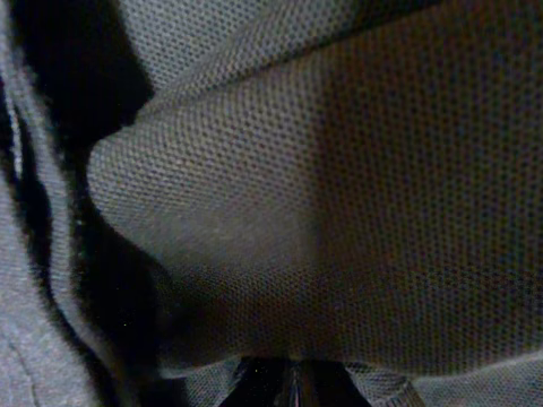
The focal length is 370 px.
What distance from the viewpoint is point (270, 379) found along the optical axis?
2.46 inches

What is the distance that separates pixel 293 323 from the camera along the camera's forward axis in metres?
0.073

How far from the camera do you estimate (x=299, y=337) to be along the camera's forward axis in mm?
75

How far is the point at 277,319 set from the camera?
7.4 cm

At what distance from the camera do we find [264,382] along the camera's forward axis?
2.39 inches

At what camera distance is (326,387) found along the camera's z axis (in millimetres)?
58

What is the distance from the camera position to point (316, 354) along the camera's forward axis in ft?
0.228

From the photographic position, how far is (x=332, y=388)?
0.190 feet
